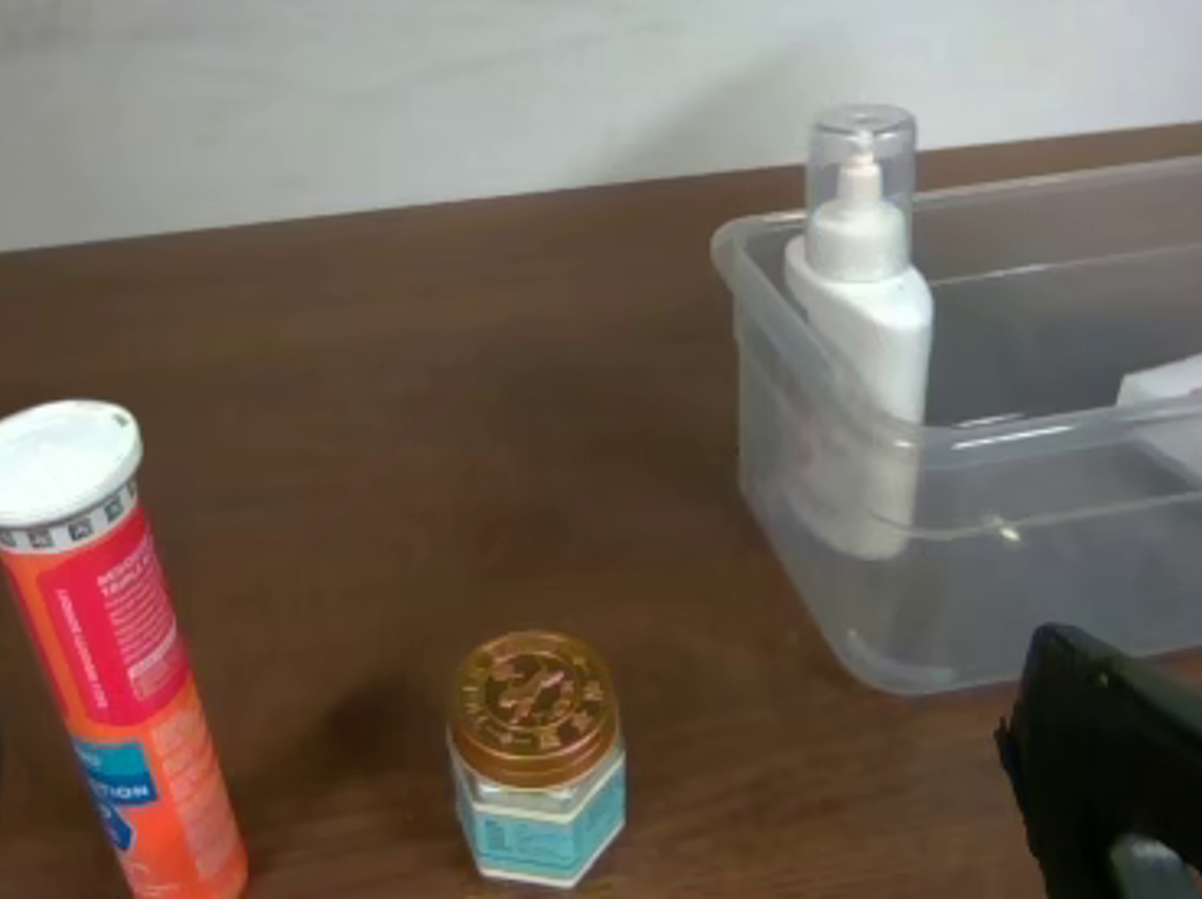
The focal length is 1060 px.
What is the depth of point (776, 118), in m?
0.634
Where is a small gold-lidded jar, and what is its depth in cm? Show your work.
Pixel: (532, 692)
Edge pixels: (454, 760), (623, 760)
Size in the image = 623 - 454 = 169 px
Physical size ≈ 3.9 cm
Distance = focal length · physical size / size in the image = 1060 · 3.9 / 169 = 24.5 cm
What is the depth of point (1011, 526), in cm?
26.0
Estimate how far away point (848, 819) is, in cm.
26.9
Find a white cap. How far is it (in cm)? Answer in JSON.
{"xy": [47, 460], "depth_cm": 19.7}
